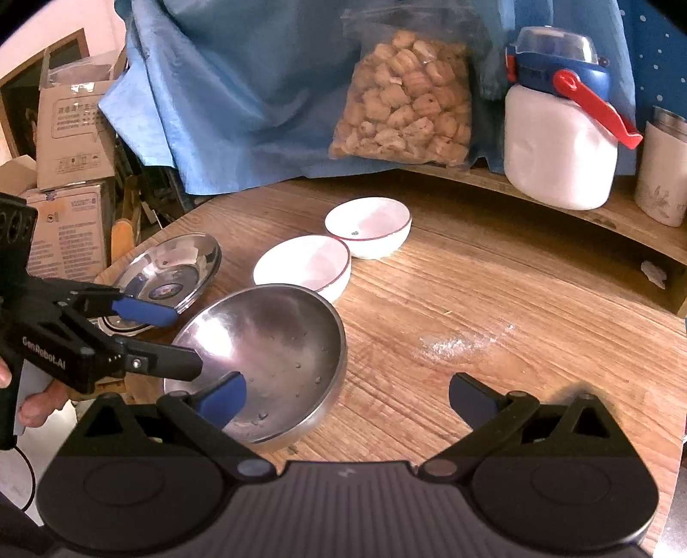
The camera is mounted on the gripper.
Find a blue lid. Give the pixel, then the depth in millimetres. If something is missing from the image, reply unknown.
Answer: 533,74, 172 millimeters
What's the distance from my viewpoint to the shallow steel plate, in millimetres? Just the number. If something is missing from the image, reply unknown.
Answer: 354
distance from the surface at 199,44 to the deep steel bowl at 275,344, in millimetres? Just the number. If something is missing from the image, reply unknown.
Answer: 512
